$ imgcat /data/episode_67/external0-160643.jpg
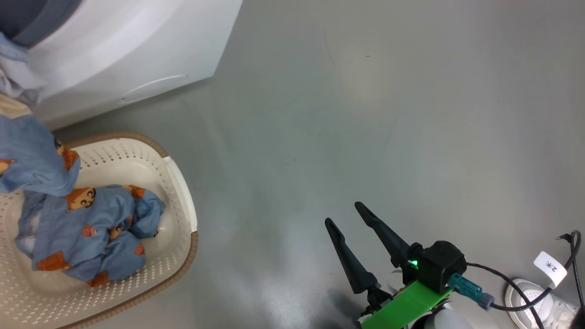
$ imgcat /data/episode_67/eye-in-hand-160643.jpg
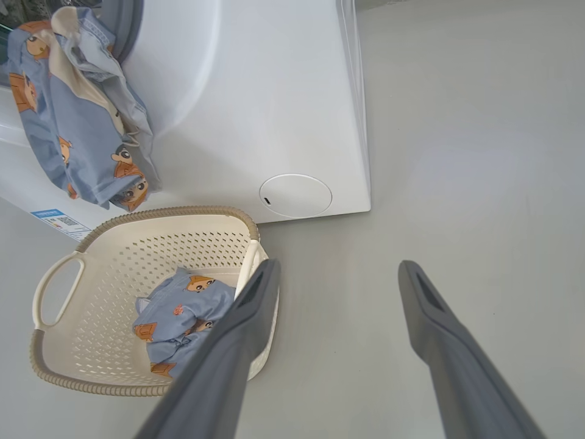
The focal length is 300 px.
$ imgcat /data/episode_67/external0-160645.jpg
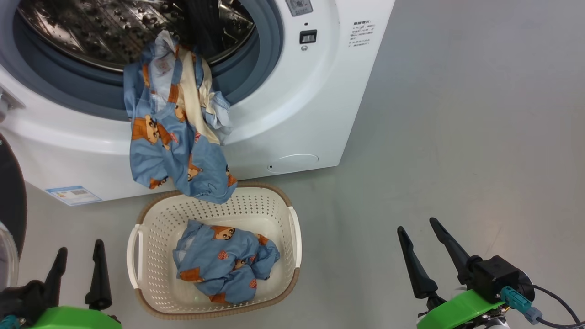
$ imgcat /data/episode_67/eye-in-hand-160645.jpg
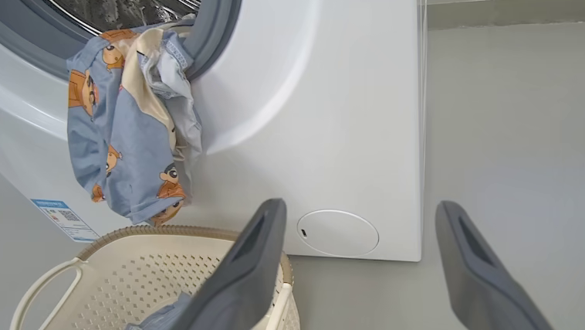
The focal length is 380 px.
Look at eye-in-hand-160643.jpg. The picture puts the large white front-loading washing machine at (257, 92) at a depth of 30.3 cm.
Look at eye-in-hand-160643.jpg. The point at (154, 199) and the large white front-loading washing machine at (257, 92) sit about 26.7 cm from each other.
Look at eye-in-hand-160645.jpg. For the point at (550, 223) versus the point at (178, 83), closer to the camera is the point at (178, 83).
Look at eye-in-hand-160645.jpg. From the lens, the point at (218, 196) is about 48.8 cm away.
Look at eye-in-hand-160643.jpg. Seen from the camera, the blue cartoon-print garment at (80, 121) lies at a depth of 29.2 cm.
